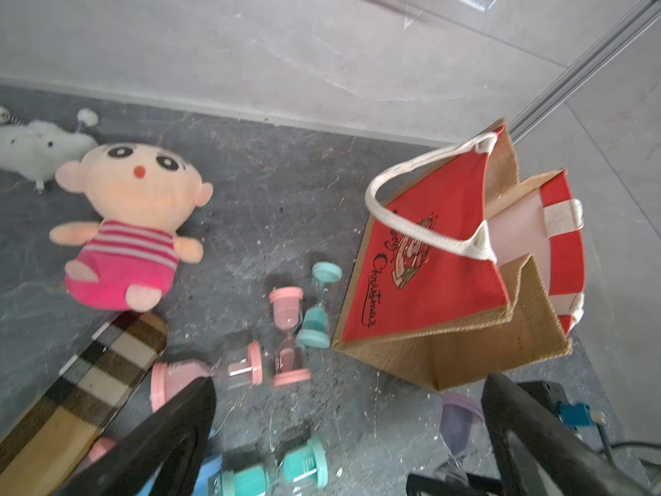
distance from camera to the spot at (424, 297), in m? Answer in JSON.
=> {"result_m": 0.283}
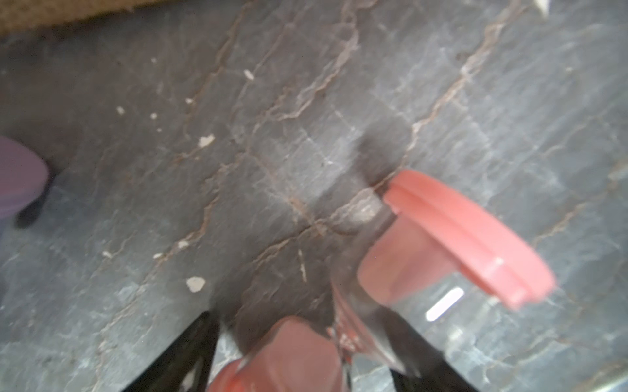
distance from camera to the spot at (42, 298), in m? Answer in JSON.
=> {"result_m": 0.094}
